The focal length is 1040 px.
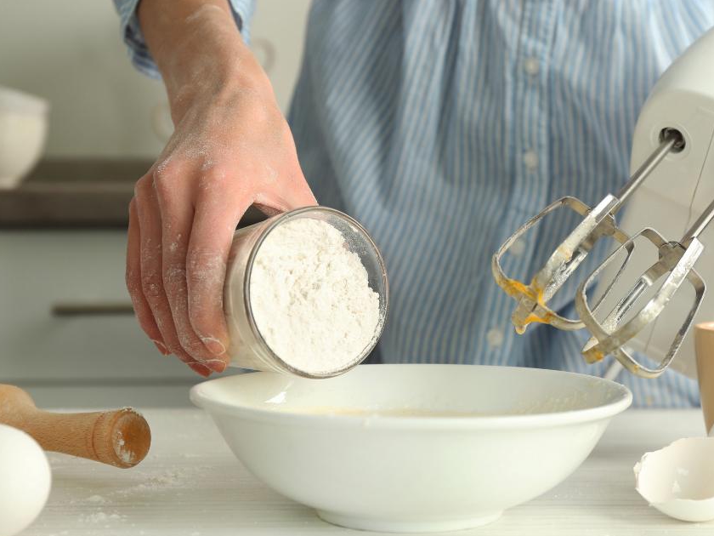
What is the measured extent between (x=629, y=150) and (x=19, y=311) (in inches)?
33.8

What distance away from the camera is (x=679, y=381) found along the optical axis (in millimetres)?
1003

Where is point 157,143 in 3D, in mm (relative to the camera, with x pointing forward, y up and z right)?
(1844, 221, -354)

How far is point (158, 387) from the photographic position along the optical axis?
4.64ft

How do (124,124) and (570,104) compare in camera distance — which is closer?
(570,104)

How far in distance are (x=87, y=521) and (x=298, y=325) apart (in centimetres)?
14

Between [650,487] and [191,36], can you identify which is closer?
[650,487]

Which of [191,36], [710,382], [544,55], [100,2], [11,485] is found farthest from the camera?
[100,2]

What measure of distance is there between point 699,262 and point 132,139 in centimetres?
131

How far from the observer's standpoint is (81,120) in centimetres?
183

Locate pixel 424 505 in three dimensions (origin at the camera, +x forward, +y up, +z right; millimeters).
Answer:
(478, -109, 31)

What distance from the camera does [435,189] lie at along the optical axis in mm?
981

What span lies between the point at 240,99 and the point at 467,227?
1.30 ft

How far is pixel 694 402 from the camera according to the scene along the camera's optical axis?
102 cm

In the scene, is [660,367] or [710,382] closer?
[660,367]

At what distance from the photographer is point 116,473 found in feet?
1.99

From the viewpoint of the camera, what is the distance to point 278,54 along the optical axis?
1.81 metres

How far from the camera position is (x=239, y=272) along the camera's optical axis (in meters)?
0.52

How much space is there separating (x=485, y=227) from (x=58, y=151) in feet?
3.60

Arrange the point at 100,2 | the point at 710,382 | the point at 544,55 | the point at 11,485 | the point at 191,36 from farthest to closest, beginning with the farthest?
the point at 100,2
the point at 544,55
the point at 191,36
the point at 710,382
the point at 11,485

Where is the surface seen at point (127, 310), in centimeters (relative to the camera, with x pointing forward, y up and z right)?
(140, -6, -31)

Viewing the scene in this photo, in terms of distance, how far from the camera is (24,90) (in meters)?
1.82

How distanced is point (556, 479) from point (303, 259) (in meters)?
0.17
